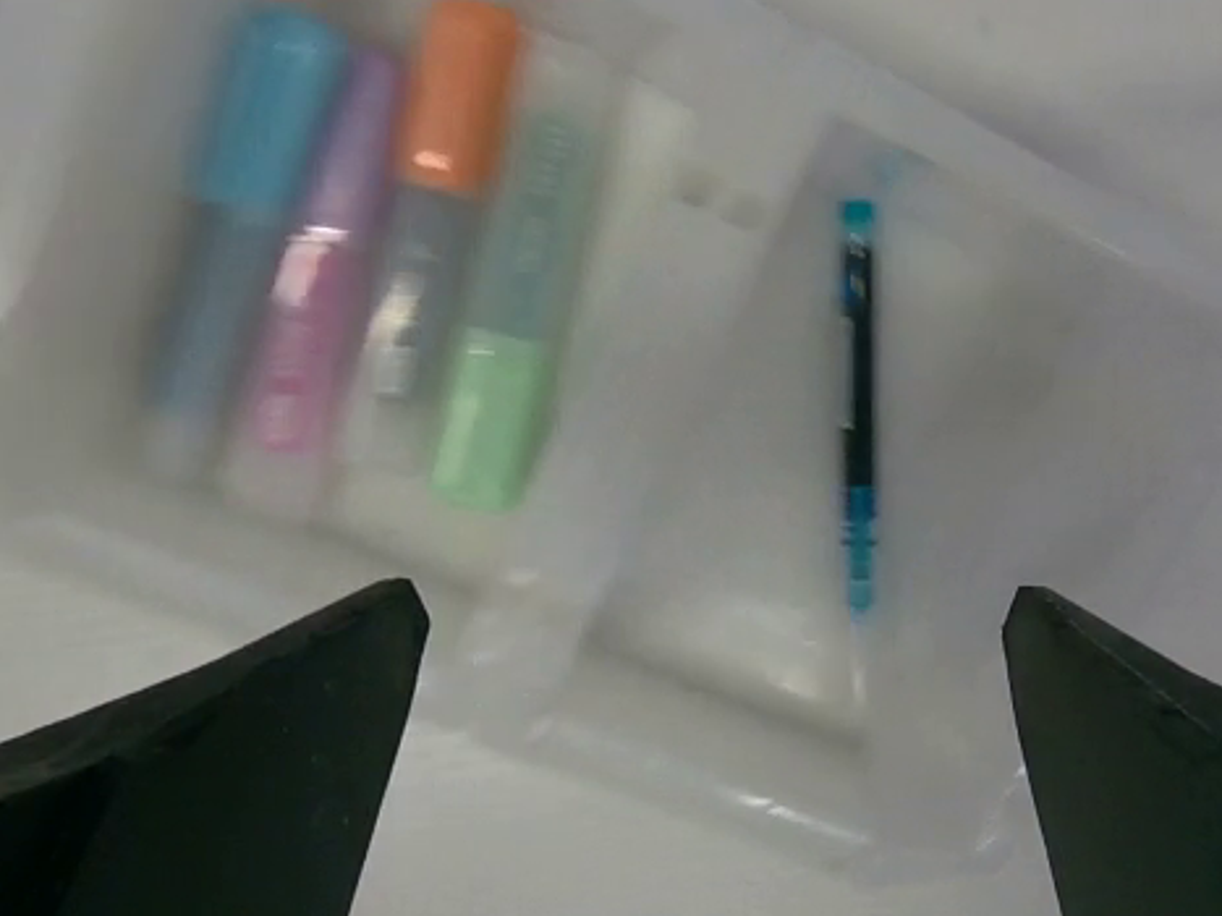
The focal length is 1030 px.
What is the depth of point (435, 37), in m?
0.233
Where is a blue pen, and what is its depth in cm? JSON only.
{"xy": [856, 210], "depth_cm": 26.6}
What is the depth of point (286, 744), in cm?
10.8
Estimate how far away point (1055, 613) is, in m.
0.128
